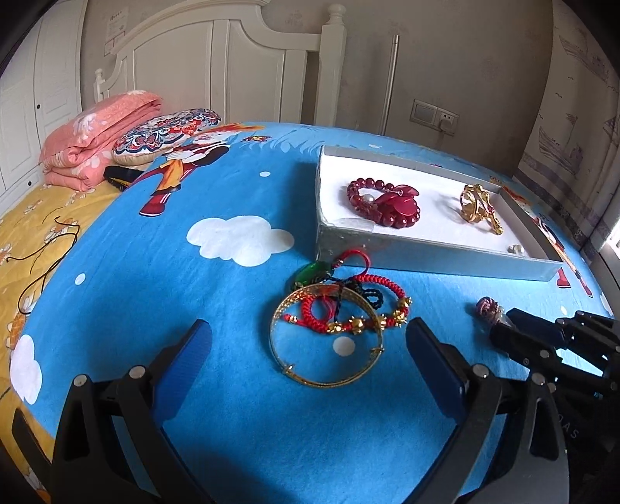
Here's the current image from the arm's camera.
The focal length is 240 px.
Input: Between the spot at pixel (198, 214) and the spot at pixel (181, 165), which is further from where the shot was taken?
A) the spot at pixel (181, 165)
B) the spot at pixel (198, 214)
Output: A
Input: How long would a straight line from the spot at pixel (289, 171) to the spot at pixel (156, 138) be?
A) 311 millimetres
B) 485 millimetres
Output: B
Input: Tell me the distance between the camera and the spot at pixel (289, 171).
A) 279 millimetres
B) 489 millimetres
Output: A
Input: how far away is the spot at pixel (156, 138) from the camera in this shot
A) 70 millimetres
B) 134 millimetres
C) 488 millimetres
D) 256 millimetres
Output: C
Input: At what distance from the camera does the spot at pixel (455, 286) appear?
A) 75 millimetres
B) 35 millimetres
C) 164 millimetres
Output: C
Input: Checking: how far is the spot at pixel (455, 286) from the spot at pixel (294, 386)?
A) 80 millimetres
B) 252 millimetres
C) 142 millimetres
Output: C
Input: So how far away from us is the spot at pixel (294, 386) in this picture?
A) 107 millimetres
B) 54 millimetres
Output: A
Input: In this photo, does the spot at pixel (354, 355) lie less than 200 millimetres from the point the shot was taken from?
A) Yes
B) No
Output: A
